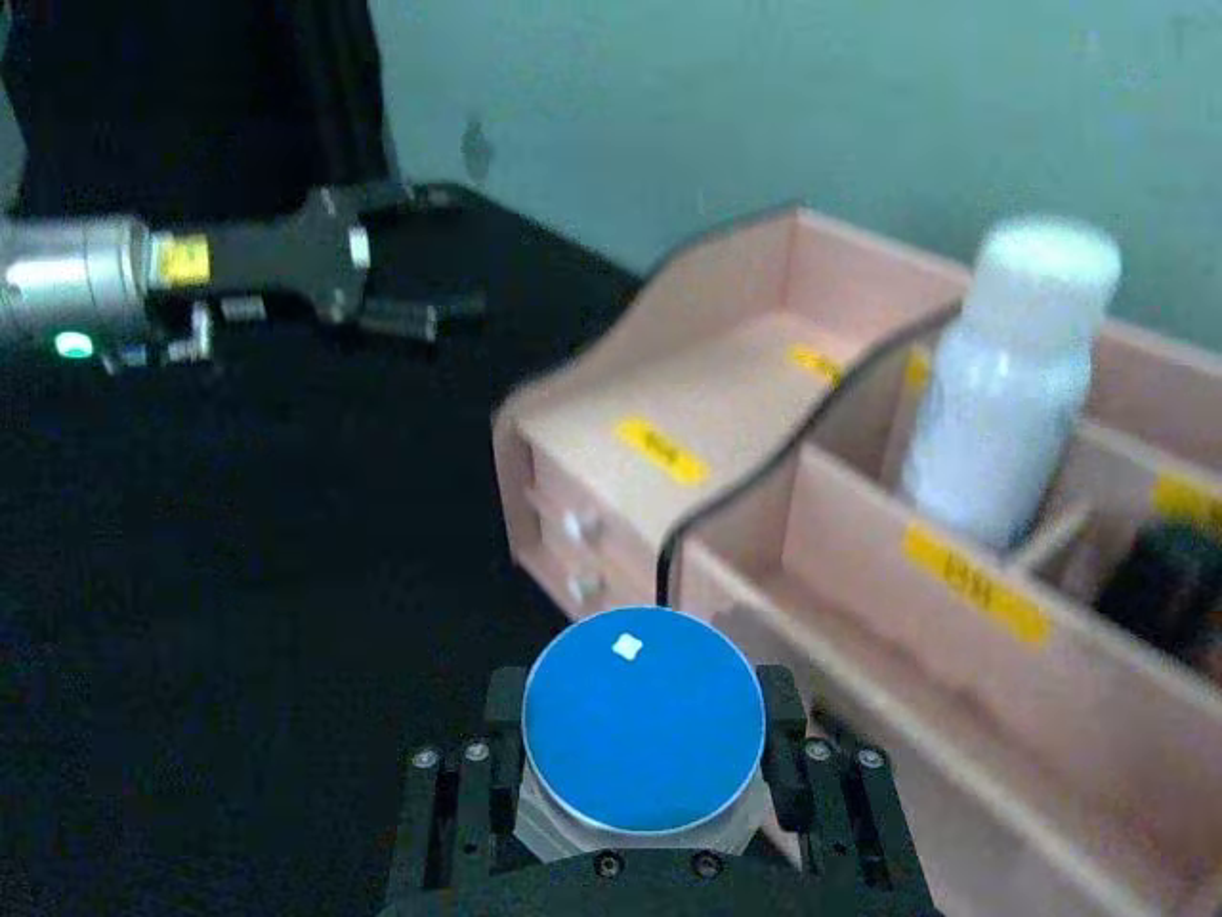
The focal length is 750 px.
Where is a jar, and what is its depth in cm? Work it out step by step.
Position in the image: (642, 723)
Opposite edges: (522, 737), (764, 727)
Span in pixels = √((764 − 522)² + (737 − 727)²) = 242 px
True span ≈ 4.6 cm
Distance from the camera = focal length × true span ÷ span in pixels = 750 × 4.6 ÷ 242 = 14.3 cm
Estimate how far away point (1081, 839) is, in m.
0.22
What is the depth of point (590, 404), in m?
0.34
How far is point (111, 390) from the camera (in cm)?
51.8
